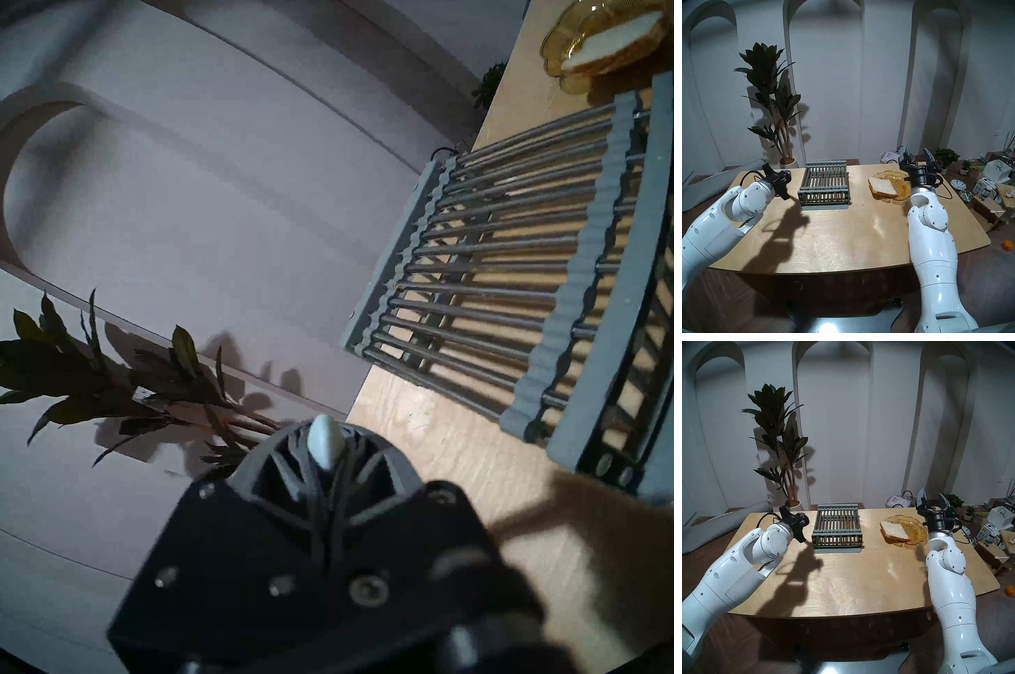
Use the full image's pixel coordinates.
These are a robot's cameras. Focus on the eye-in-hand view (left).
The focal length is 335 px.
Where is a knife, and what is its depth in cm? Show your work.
Position in the image: (326, 439)
Endpoints: (307, 435), (342, 449)
Size in the image = sqrt((342 - 307)**2 + (449 - 435)**2) = 38 px
Physical size ~ 1.2 cm
Depth = focal length * physical size / size in the image = 335 * 1.2 / 38 = 10.6 cm
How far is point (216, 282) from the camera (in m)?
1.567
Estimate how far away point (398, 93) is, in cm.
178.3
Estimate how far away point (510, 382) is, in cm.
16.1
